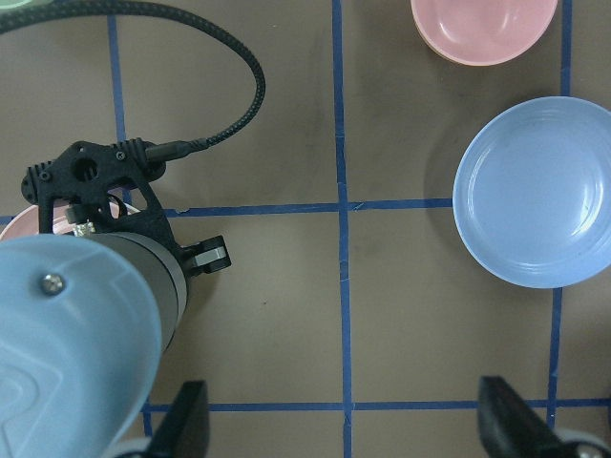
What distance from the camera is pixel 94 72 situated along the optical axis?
19.19 inches

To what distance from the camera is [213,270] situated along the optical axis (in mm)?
358

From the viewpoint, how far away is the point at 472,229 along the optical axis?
477 mm

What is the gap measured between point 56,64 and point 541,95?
0.526 meters

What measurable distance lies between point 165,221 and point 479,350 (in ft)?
1.270

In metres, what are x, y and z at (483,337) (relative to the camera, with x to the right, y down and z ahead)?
(0.201, 0.124, 0.507)

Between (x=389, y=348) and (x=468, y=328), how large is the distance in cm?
9.3

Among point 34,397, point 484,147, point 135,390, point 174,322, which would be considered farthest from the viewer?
point 484,147

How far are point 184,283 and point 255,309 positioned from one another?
20.2 centimetres

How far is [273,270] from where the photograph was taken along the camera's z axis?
0.509 m

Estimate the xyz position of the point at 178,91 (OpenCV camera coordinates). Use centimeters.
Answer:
(-14.2, -15.1, 48.6)

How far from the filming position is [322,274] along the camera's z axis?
1.662 feet

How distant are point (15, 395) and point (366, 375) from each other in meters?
0.427

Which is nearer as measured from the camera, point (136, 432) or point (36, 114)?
point (36, 114)

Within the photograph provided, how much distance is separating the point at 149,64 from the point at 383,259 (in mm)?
335

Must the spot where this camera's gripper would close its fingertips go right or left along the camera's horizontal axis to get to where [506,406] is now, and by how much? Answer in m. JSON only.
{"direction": "right", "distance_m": 0.045}

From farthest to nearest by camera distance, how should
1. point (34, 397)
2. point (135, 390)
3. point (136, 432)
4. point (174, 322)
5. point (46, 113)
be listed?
point (136, 432)
point (46, 113)
point (174, 322)
point (135, 390)
point (34, 397)

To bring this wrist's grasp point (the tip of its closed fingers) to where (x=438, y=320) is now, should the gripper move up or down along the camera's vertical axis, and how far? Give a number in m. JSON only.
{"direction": "down", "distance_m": 0.046}

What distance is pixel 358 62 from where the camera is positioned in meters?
0.472

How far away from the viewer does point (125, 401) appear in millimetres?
166

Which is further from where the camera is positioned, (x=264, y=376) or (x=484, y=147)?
(x=264, y=376)

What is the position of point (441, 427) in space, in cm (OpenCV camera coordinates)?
(15.9, 23.6, 52.5)

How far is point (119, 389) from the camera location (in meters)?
0.161

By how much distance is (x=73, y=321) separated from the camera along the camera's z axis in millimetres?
148

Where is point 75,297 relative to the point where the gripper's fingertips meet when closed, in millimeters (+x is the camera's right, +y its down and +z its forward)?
(-91, -34, -9)

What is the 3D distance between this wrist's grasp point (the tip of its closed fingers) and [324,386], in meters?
0.388

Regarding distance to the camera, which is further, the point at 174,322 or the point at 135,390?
the point at 174,322
